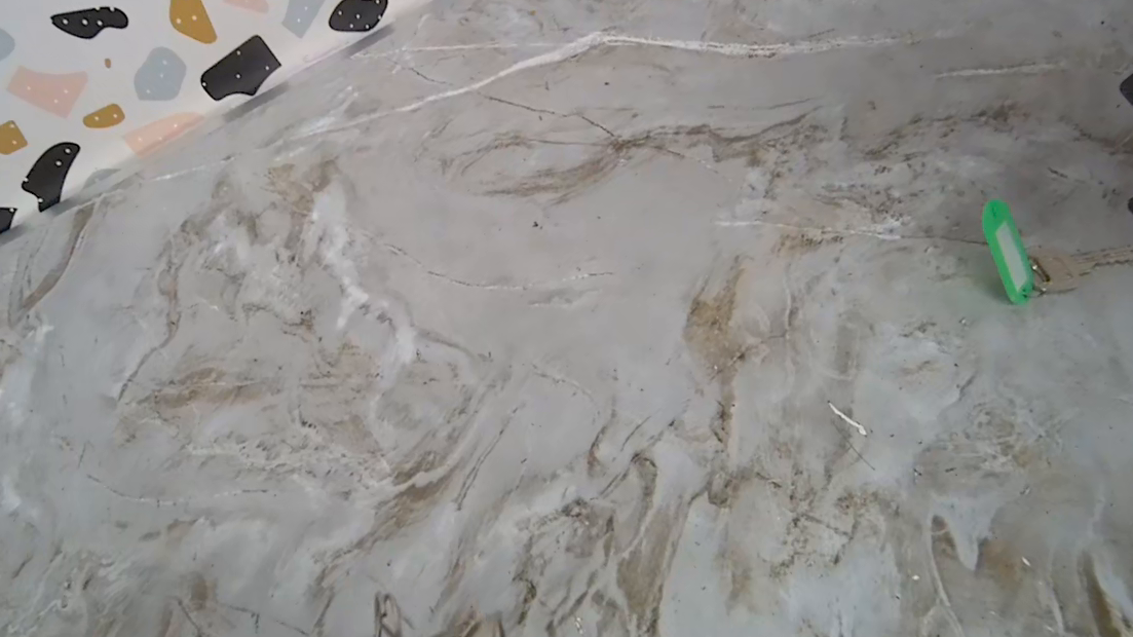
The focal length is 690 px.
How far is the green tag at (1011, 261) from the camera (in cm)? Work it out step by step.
Actual size ≈ 4.7 cm
Opposite edges: (989, 200), (1026, 299)
Size in pixels = √((1026 - 989)² + (299 - 200)²) = 106 px
Distance from the camera = focal length × actual size / size in pixels = 690 × 4.7 / 106 = 30.6 cm
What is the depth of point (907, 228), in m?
0.348
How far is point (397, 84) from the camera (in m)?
0.481
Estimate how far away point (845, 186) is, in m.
0.368
